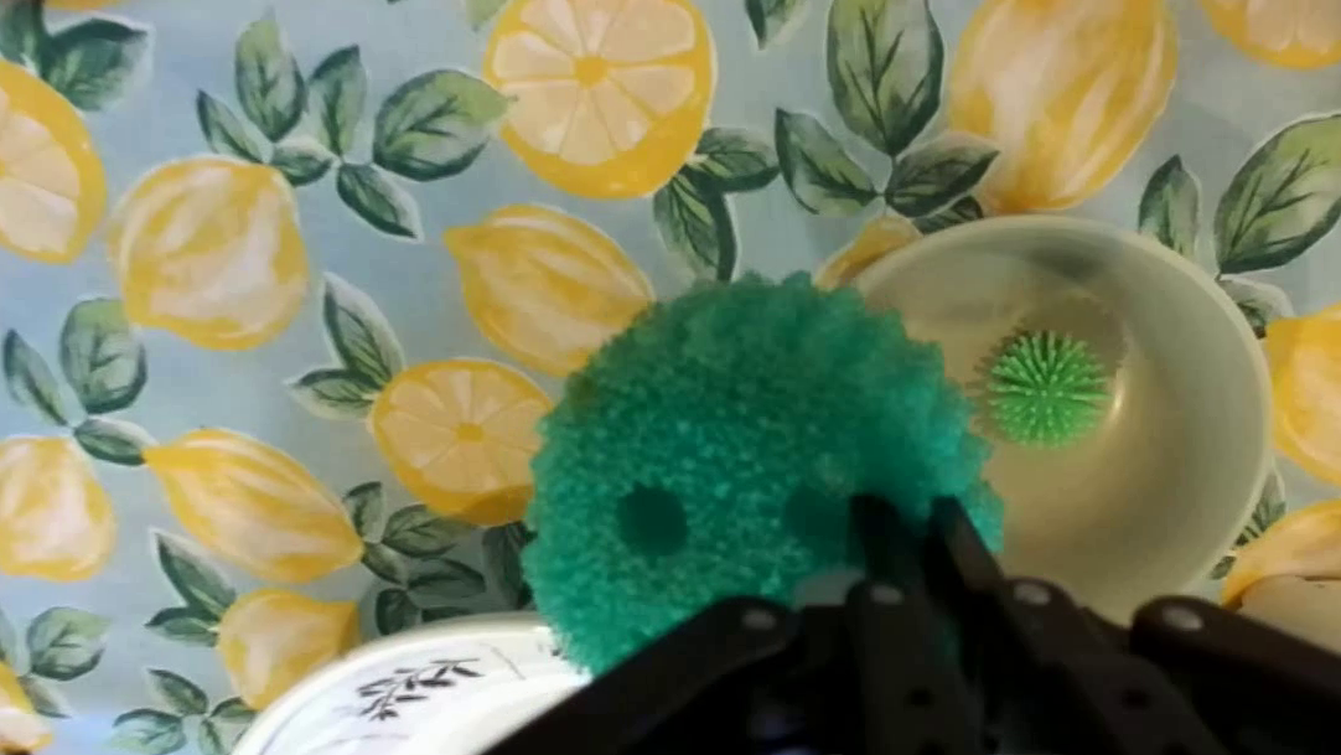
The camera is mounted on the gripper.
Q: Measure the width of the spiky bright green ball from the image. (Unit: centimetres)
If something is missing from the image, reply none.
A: 4.3
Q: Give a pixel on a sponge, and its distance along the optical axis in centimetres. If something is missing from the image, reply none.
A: 720,422, 16.5 cm
